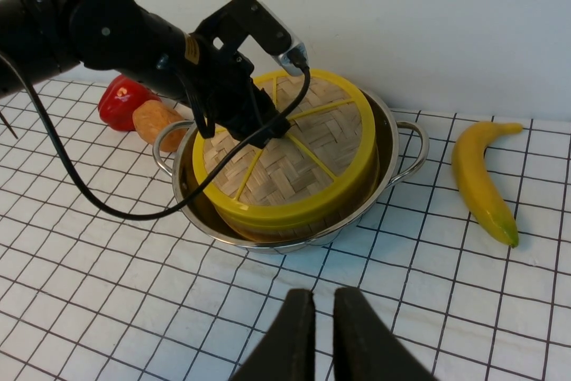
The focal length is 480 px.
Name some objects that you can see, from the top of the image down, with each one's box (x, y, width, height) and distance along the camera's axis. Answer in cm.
- metal pot: [153, 89, 276, 165]; 57.5 cm
- yellow banana: [452, 122, 71, 126]; 54.7 cm

